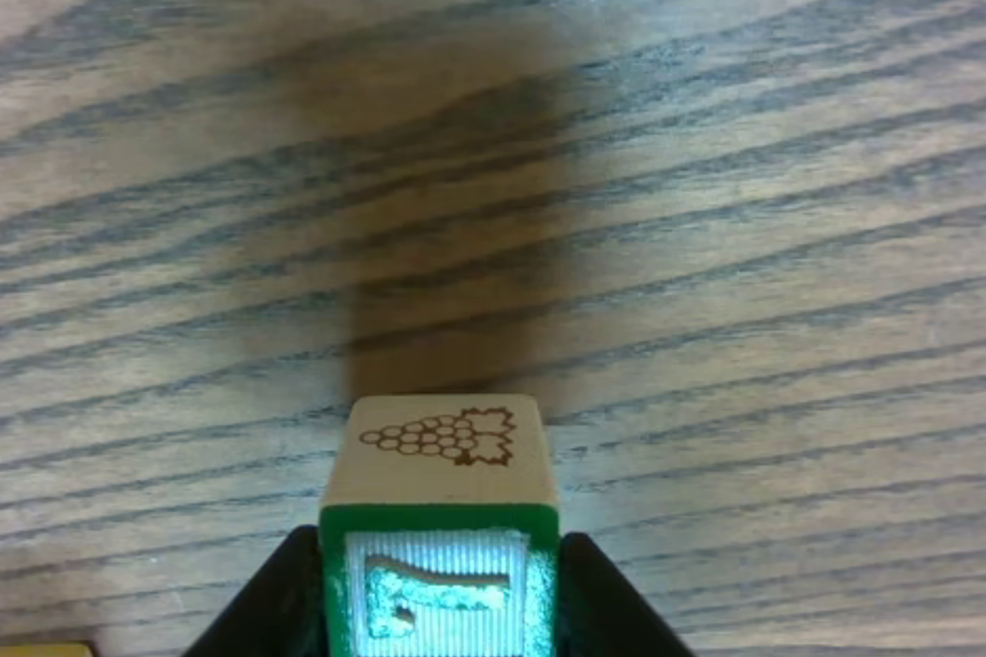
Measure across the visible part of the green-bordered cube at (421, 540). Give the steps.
Physical size ≈ 2.8 cm
Endpoints: (321, 542), (557, 538)
Apparent size = √((557 - 321)² + (542 - 538)²) = 236 px
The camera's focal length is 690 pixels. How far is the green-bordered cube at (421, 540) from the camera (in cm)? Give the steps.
Depth = focal length · physical size / apparent size = 690 · 2.8 / 236 = 8.2 cm
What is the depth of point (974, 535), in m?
0.120
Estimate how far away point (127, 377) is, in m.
0.111
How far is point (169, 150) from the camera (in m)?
0.099
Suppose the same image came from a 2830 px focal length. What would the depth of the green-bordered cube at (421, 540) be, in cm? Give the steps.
Depth = focal length · physical size / apparent size = 2830 · 2.8 / 236 = 33.6 cm
